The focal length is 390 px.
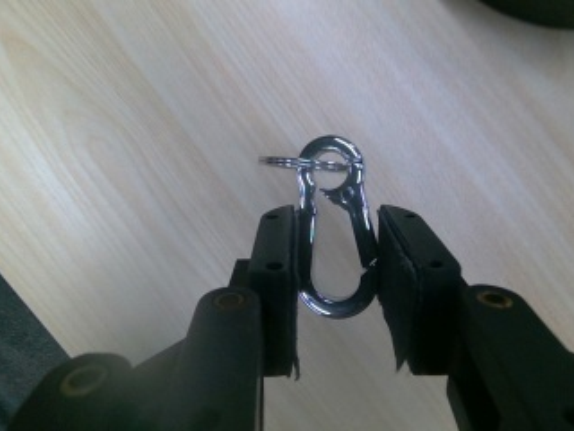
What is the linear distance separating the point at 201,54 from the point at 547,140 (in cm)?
14.2

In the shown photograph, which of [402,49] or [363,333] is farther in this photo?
[363,333]

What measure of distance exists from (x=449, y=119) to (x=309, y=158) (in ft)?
0.23

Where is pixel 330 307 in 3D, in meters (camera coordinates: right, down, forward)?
(0.014, 0.028, 0.119)

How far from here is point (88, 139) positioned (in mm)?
165

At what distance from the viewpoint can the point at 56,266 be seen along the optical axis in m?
0.17

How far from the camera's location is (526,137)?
151mm

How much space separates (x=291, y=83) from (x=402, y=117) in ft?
0.15

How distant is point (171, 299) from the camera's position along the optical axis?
17.4 centimetres

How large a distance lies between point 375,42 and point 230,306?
123 millimetres

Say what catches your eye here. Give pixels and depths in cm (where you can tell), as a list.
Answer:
- silver carabiner clip [309, 211]: 12.0 cm
- small key ring [282, 162]

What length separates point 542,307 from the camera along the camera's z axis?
162 millimetres

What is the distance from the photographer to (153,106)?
0.16 m

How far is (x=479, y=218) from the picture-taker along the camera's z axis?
15.8 cm

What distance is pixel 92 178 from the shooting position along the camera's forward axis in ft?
0.55

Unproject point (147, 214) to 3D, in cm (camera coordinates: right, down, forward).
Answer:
(-5.9, 0.0, 16.8)

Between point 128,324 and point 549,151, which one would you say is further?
point 128,324
